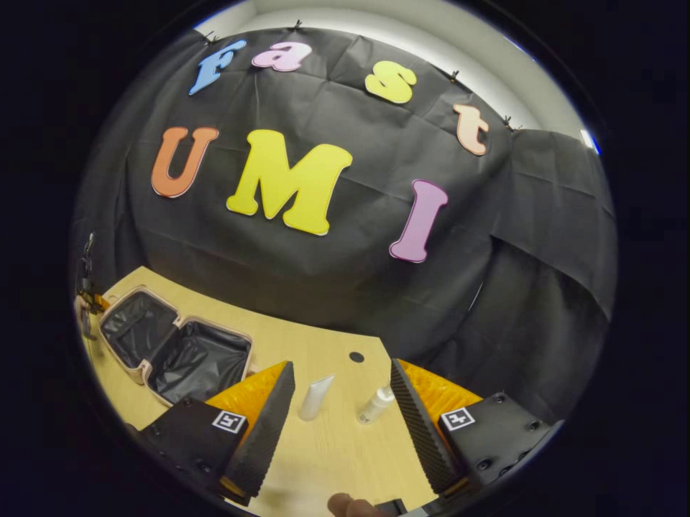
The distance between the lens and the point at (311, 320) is 82.6 centimetres.
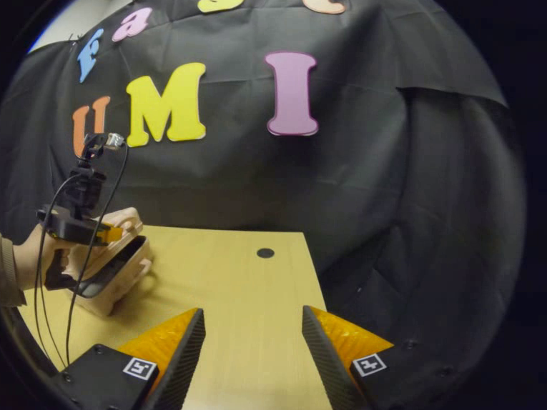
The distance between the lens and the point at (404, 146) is 70.5 centimetres.
